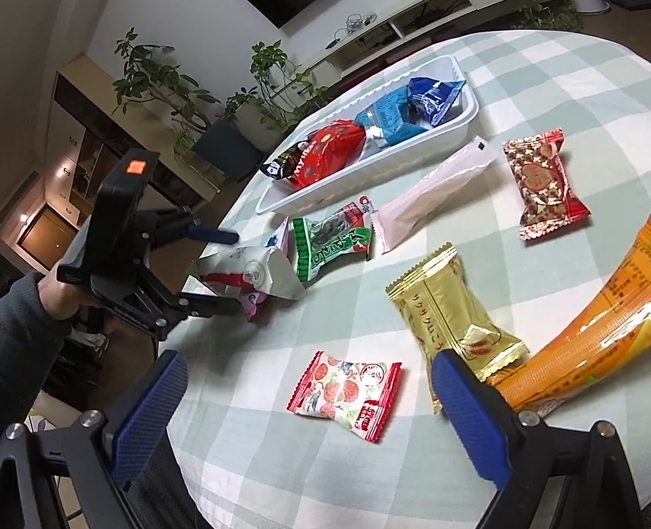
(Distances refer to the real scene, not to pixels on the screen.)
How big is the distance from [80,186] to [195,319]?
4812 millimetres

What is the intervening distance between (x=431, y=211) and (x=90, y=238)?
0.252 m

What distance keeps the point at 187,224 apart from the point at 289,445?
21.4 centimetres

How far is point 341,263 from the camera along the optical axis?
10.02 inches

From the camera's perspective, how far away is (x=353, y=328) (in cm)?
20.3

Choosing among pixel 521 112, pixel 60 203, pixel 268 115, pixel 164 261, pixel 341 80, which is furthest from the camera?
pixel 60 203

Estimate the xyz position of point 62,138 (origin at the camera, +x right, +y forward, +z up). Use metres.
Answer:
(-3.363, 2.772, 1.647)

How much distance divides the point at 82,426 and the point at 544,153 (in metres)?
0.248

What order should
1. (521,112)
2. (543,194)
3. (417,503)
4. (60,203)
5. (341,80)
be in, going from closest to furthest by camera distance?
(417,503), (543,194), (521,112), (341,80), (60,203)

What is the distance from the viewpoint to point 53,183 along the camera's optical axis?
11.774 ft

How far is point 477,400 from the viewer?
7.8 cm

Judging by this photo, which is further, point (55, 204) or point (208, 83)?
point (55, 204)

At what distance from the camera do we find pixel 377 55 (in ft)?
5.296

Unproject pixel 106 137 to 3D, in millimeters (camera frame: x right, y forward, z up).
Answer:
(-2342, 2619, 1389)

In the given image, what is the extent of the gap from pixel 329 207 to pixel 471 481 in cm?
27.1

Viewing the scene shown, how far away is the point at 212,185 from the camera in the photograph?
10.004ft

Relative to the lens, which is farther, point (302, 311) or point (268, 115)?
point (268, 115)

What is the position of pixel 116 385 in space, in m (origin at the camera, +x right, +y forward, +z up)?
(-1.782, 2.140, -1.044)

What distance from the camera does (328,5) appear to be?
1.566 metres

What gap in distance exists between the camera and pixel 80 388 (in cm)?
245.6

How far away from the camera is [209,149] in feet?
7.857

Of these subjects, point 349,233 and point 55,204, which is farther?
point 55,204

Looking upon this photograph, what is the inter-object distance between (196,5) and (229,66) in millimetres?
612
